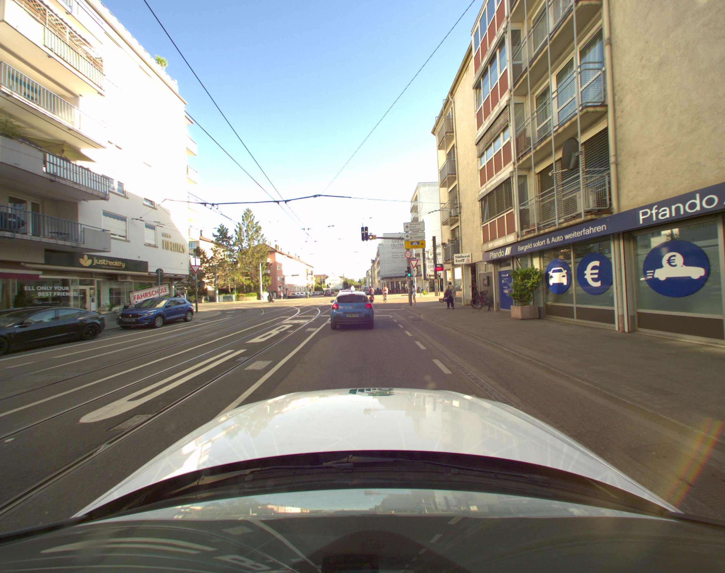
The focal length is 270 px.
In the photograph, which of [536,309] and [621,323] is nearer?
[621,323]

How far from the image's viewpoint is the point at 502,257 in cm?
1168

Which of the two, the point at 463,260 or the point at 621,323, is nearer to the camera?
the point at 621,323

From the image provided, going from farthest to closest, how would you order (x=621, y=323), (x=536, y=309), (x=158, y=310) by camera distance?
1. (x=158, y=310)
2. (x=536, y=309)
3. (x=621, y=323)

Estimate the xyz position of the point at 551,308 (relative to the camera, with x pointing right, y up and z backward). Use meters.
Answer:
(6.48, -0.80, -9.53)

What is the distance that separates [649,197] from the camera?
6117 mm

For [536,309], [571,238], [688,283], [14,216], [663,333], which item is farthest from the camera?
[14,216]

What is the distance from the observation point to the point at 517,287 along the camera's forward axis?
10172 millimetres

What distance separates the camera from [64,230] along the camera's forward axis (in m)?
14.4

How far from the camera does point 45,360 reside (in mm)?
7119

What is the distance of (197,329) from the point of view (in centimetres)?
1186

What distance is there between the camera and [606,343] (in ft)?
18.8

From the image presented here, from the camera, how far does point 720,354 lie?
4.52 meters

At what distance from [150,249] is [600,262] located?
24.8m

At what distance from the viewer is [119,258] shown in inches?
652

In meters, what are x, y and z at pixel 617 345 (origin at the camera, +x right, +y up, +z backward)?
(5.10, -1.22, -5.54)

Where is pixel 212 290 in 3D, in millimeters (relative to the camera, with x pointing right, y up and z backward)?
(-38577, -1385, -67598)

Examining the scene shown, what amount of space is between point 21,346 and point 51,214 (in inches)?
363

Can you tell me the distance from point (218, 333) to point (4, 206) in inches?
376

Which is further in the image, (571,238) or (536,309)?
(536,309)

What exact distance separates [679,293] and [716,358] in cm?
189

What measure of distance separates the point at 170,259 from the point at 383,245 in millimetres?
56131

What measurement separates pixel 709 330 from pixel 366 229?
18.7 metres
